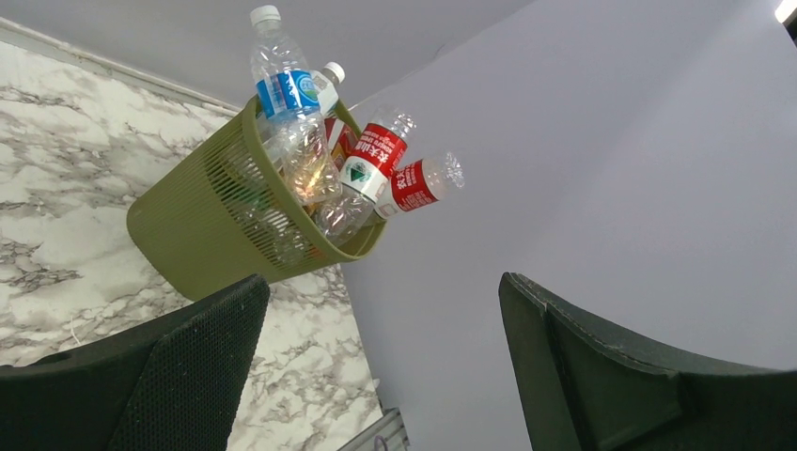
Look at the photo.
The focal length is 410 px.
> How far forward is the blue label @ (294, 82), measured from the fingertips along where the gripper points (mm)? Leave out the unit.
322
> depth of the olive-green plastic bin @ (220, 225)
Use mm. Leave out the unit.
510
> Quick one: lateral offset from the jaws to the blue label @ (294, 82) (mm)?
106 left
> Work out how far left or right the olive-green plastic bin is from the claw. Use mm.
219 left
